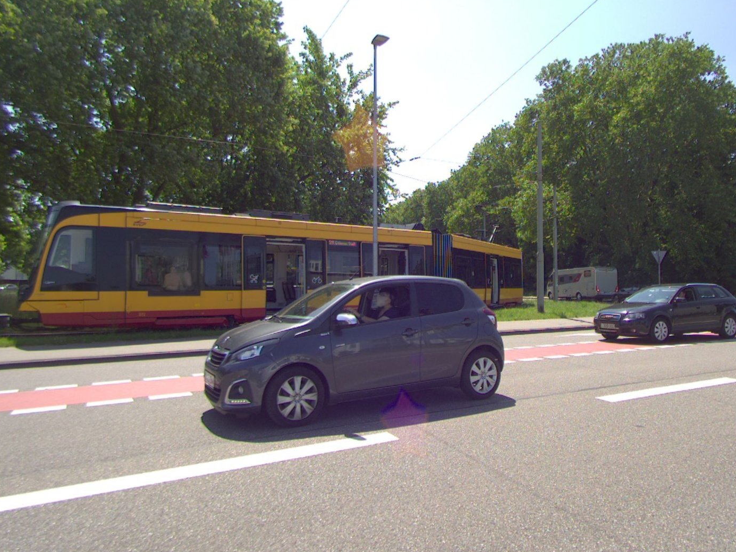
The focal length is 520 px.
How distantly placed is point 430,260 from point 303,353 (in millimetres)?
14941

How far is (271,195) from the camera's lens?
114 feet

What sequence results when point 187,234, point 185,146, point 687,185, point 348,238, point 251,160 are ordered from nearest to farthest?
point 187,234 → point 348,238 → point 185,146 → point 251,160 → point 687,185

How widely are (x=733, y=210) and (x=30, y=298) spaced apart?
45350 millimetres

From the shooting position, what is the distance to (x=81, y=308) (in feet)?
44.7

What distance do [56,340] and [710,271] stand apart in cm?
4470

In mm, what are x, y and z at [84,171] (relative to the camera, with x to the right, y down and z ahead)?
(-12598, -4463, 24270)

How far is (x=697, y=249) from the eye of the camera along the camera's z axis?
4050 cm

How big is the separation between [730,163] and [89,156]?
45507 mm

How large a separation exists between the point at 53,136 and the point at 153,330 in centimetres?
1836

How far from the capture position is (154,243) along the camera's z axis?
55.1 ft

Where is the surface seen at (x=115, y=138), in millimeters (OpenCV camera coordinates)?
(-11328, -5948, 24450)

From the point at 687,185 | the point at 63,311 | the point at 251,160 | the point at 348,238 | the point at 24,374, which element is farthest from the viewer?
the point at 687,185

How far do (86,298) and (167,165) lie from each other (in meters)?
12.2

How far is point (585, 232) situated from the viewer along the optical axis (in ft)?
166

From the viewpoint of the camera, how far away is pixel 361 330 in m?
5.56

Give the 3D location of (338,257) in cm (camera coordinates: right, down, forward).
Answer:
(-112, -70, 2026)

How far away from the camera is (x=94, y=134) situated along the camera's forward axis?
24.8 meters

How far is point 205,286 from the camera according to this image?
15.2 meters

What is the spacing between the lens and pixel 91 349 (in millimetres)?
11319

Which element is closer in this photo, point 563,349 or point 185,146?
point 563,349

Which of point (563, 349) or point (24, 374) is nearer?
point (24, 374)

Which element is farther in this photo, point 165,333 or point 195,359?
point 165,333
